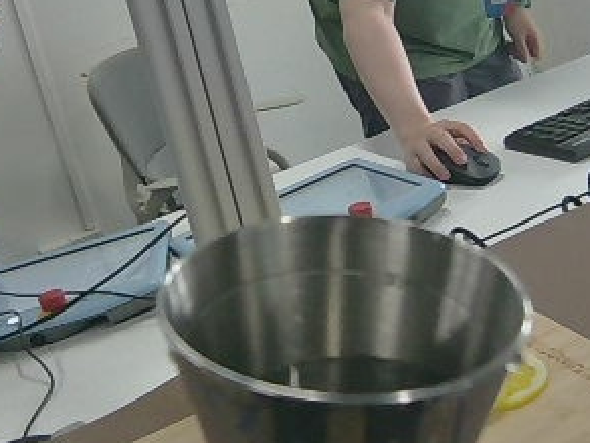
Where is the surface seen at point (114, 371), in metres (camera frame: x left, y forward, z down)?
(0.184, 0.969, 0.151)

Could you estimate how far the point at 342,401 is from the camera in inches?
5.94

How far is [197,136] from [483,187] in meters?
0.623

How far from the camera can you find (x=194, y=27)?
1.991 ft

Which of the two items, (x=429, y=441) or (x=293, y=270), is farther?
(x=293, y=270)

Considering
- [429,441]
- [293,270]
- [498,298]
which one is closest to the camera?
[429,441]

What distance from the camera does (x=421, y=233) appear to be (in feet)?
0.682

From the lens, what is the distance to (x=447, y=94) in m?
1.663

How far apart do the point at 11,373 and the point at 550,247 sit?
59.4cm

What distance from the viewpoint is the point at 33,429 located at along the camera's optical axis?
90.1 centimetres

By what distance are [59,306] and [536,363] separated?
2.093ft

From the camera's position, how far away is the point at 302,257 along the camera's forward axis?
0.211 meters

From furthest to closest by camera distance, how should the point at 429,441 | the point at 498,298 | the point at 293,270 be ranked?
the point at 293,270 → the point at 498,298 → the point at 429,441

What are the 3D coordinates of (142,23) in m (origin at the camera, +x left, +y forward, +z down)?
(0.099, 0.598, -0.128)

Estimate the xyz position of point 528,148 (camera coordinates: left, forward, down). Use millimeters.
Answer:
(-308, 1251, -97)

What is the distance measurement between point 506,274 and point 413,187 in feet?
3.195

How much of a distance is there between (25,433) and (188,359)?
2.564ft

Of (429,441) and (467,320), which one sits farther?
(467,320)

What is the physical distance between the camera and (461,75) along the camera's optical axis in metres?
1.662

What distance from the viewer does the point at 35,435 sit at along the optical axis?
0.878 m

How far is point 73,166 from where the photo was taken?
254.8 cm

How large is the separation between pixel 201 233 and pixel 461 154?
61.5 centimetres
